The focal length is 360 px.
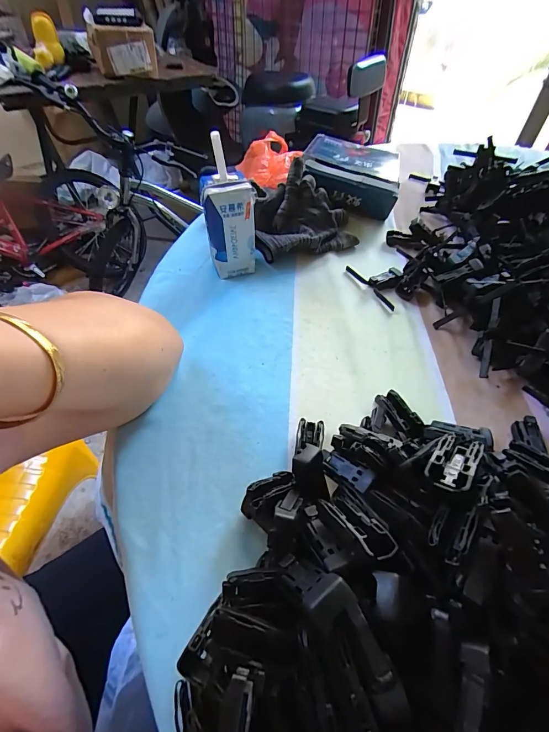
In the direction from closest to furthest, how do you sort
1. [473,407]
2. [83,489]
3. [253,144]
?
[473,407] < [253,144] < [83,489]

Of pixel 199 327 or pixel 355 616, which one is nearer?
pixel 355 616

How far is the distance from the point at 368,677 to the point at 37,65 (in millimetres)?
1841

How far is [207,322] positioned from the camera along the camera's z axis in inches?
14.83

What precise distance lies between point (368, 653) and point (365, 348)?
0.249 meters

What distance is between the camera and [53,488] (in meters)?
0.705

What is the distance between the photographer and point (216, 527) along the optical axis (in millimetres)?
244

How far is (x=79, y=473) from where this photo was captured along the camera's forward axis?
0.783m

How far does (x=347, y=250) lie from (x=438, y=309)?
14.2 centimetres

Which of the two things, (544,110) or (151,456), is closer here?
(151,456)

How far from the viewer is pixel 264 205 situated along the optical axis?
0.456 metres

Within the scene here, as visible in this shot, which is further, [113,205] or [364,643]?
[113,205]

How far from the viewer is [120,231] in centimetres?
151.8

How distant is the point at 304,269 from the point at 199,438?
10.08 inches

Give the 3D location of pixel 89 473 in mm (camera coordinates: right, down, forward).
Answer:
(-423, 246, 819)

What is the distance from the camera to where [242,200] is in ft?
1.174

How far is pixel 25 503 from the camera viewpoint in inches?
25.80

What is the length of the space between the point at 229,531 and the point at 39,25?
192.3 cm

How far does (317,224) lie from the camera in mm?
462

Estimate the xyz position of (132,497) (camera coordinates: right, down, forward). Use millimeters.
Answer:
(-102, 95, 256)

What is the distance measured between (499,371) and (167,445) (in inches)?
12.25

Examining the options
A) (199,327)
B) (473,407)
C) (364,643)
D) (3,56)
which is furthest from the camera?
(3,56)

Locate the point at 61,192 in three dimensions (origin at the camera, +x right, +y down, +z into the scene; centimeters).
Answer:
(-136.3, -110.8, 228.7)
